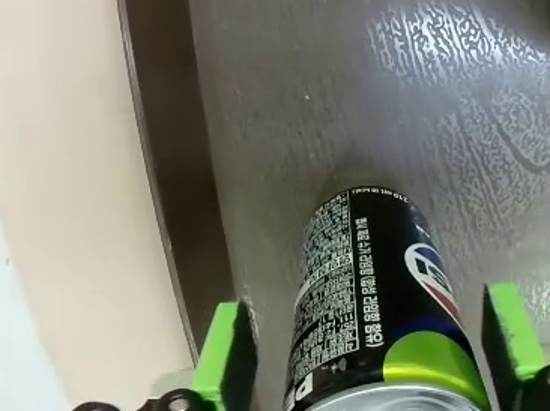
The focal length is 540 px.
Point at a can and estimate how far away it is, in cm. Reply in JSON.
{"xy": [386, 401], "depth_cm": 11.0}
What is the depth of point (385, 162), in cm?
21.5
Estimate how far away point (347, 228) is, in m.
0.180
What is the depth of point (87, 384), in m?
0.254
